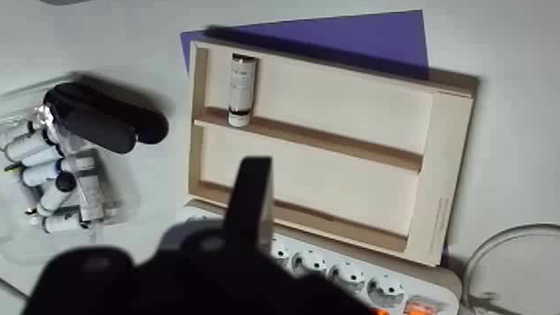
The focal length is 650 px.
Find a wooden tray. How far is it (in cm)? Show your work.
Pixel: (358, 131)
Edge pixels: (191, 128), (457, 178)
Span in pixels = √((457 - 191)² + (178 - 128)²) = 271 px
True span ≈ 28.5 cm
Depth = focal length · true span / span in pixels = 650 · 28.5 / 271 = 68.4 cm
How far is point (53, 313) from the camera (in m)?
0.095
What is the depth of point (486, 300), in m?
0.687
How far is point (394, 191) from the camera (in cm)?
67.1
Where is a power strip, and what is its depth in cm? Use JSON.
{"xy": [410, 292], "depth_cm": 66.6}
